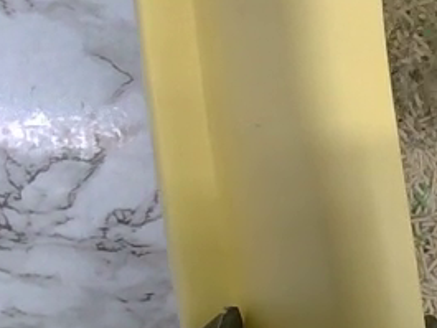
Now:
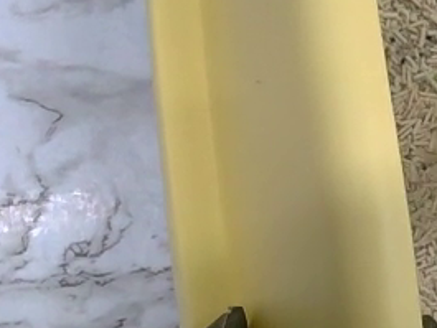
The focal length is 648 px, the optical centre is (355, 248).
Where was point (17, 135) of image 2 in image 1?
[84, 91]
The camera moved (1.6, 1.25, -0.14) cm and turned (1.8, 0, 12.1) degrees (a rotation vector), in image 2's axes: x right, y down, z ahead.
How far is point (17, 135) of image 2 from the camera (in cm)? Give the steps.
Match in image 1: (84, 91)
Lens distortion: small
With the camera's turn undone = (84, 91) rotated by (-1.8, 0, -12.1) degrees = (61, 172)
Shift in x = 61 - 17 = 44 px
Pixels from centre = 61 - 355 = -294 px
Depth = (focal length × move right - pixels from centre × move ahead) / shift = (648 × 1.6 - (-294) × (-0.14)) / 44 = (1036.8 - 41.16) / 44 = 995.64 / 44 = 22.6 cm
